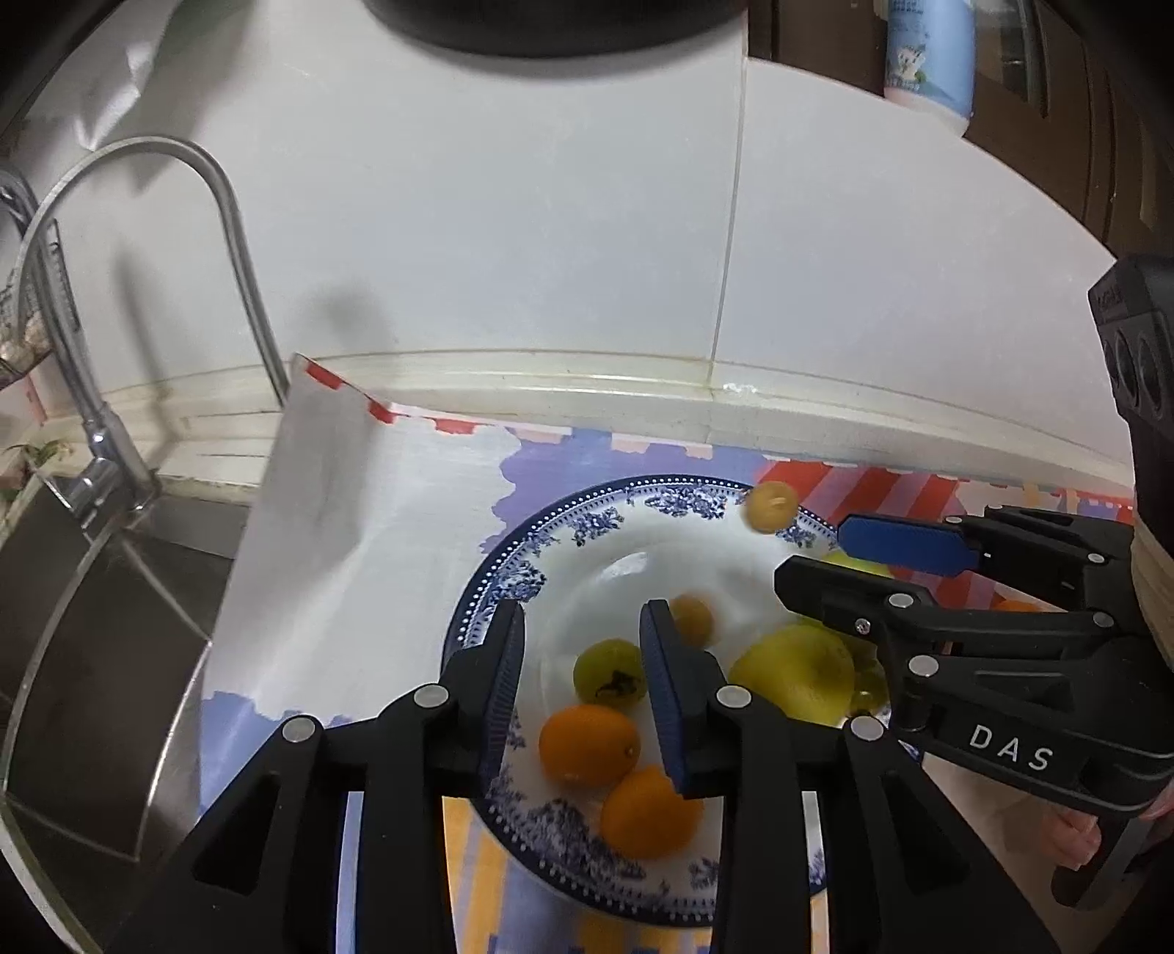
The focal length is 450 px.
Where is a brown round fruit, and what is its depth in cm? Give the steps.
Position in the image: (772, 505)
Edges: (770, 481), (770, 533)
Size in the image = 533 - 481 = 52 px
Actual size ≈ 2.7 cm
Depth = focal length * actual size / size in the image = 450 * 2.7 / 52 = 23.4 cm
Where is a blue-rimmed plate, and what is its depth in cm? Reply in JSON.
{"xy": [621, 544], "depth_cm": 22.0}
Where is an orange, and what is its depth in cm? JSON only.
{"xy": [646, 820], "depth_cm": 11.2}
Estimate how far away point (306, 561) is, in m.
0.200
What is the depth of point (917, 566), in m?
0.130
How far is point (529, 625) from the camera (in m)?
0.188
